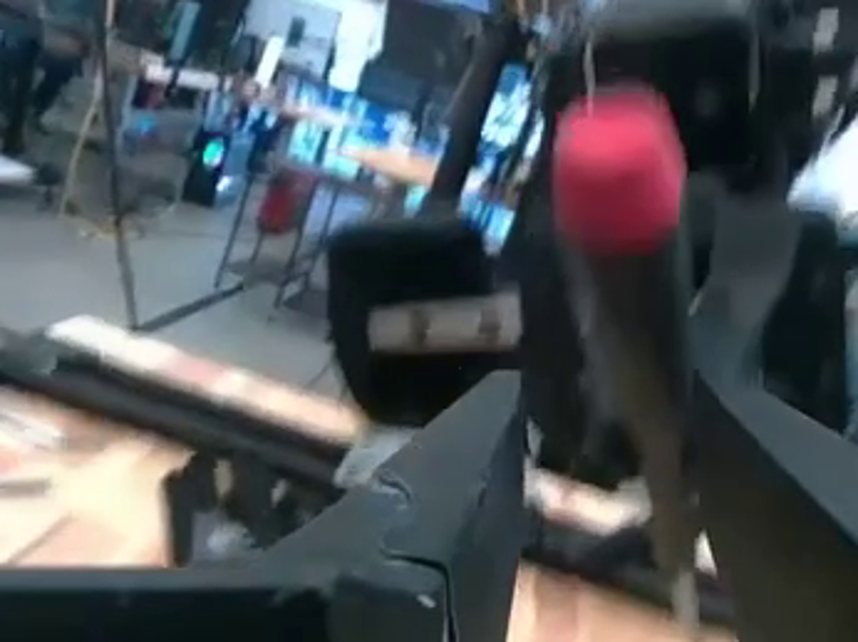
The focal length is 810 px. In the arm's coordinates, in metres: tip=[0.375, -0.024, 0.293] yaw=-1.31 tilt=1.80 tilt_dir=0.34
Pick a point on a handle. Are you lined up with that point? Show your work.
Handle: pixel (633, 397)
Where the gripper would land if lowered straight down: (621, 408)
Gap right in the image: about 0.002 m
Gap up in the image: about 0.003 m
Image right, in the arm's axes = (cos(yaw), sin(yaw)) = (cos(-1.31), sin(-1.31)) = (0.258, -0.966)
Image up, in the arm's axes = (-sin(yaw), cos(yaw)) = (0.966, 0.258)
Move = gap right * image right + gap up * image up = 0.002 * (0.258, -0.966) + 0.003 * (0.966, 0.258) = (0.003, -0.001) m
New position = tip + move = (0.375, -0.024) + (0.003, -0.001) = (0.378, -0.025) m
Length of the move = sqrt(0.003^2 + (-0.001)^2) = 0.003 m
Lined up (within 0.02 m)? 0.003 < 0.02, so yes
